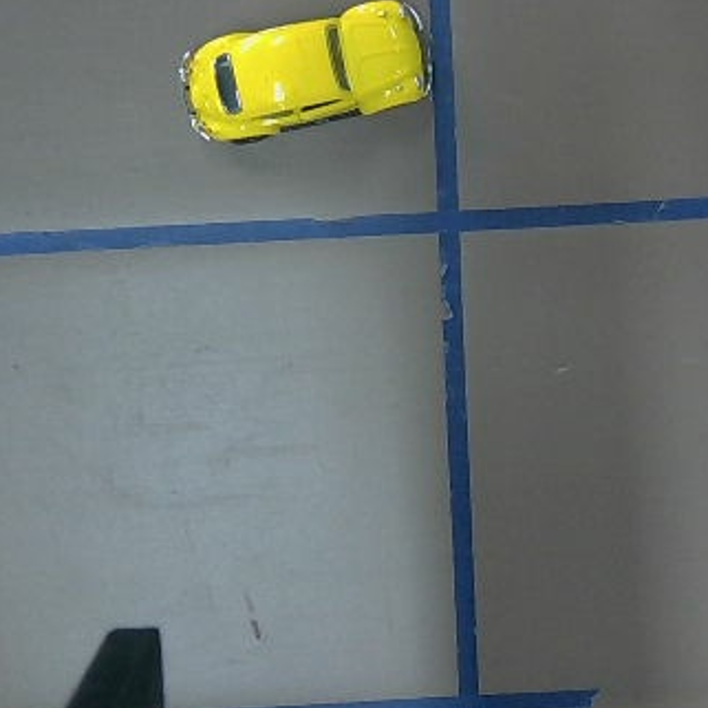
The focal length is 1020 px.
How broad is the yellow beetle car seen at <256, 84>?
A. 35 centimetres B. 17 centimetres C. 4 centimetres D. 9 centimetres
C
how long the yellow beetle car seen at <256, 84> in real life
A. 11 centimetres B. 20 centimetres
A
